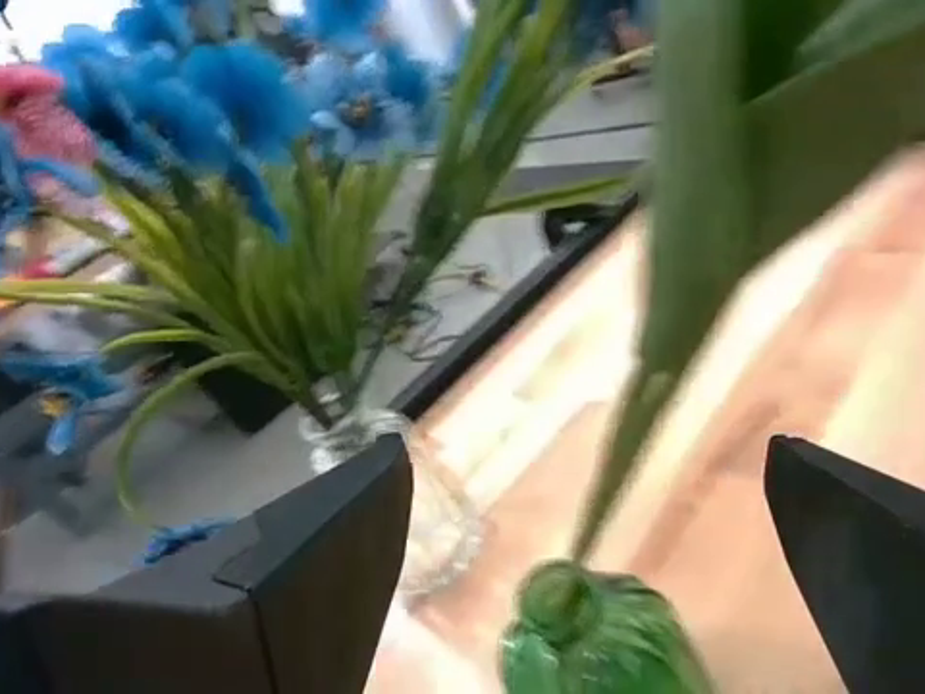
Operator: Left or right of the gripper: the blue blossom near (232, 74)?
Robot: Left
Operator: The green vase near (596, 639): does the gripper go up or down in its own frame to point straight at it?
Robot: Down
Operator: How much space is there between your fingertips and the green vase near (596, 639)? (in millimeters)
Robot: 120 mm
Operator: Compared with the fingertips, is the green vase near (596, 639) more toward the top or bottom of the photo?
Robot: Bottom
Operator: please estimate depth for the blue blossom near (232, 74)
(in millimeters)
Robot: 165 mm
